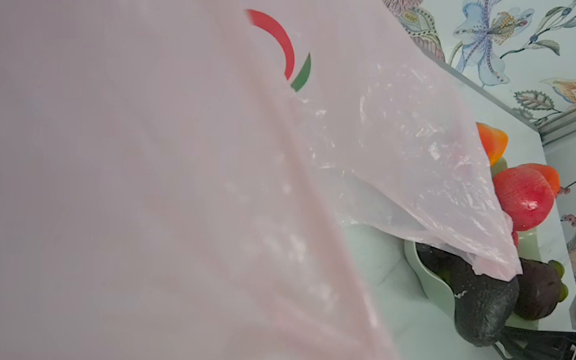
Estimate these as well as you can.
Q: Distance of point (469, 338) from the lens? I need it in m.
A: 0.310 metres
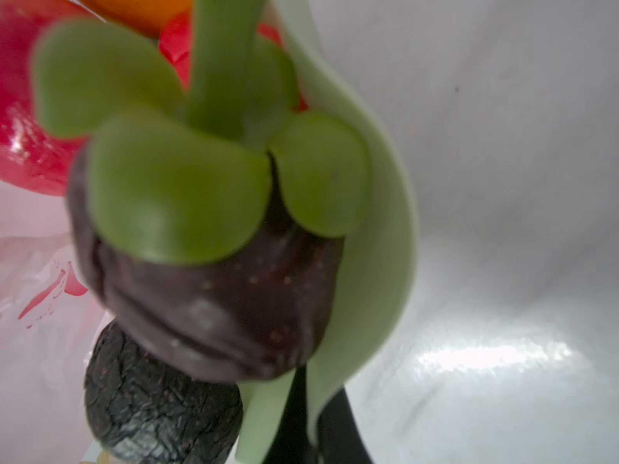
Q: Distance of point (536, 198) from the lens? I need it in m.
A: 0.081 metres
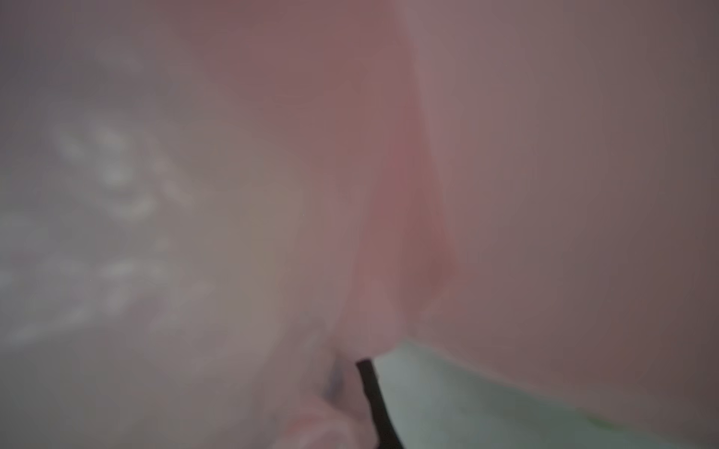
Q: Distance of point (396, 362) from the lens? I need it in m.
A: 0.258 metres
